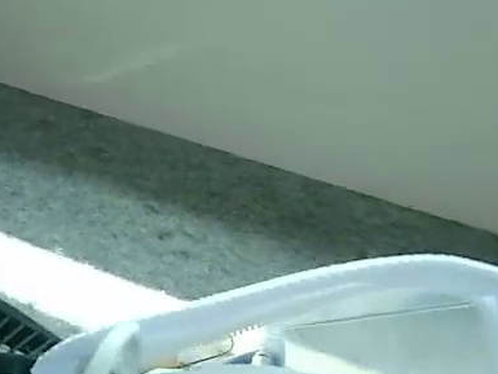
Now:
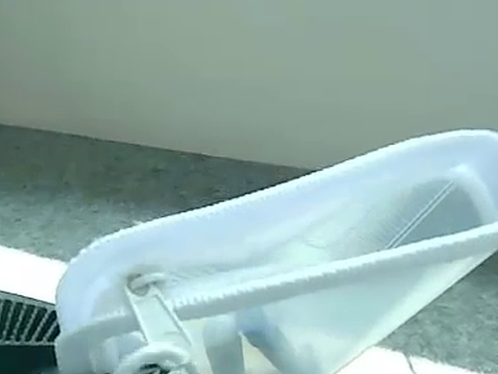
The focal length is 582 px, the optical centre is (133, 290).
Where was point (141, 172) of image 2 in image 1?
[29, 122]
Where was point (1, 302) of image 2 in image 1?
moved
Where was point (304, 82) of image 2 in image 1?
[206, 54]
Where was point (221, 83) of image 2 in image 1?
[123, 41]
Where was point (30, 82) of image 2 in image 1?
out of view
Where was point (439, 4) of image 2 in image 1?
out of view
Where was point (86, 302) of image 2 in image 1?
moved
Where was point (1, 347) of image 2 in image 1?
moved
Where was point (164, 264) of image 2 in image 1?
moved
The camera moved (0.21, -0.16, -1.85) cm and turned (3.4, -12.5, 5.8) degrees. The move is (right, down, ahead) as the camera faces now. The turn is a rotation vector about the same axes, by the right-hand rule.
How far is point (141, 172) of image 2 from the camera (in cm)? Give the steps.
In image 1: (29, 122)
Lens distortion: small
Without the rotation = (29, 122) rotated by (-3.4, 12.5, -5.8) degrees = (143, 166)
Disparity in y = 166 − 172 = -6 px, too small to triangulate
Estimated depth ≈ 55.1 cm
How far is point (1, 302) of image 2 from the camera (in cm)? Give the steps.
In image 1: it moved, so can't triangulate
Estimated depth ≈ 17.8 cm
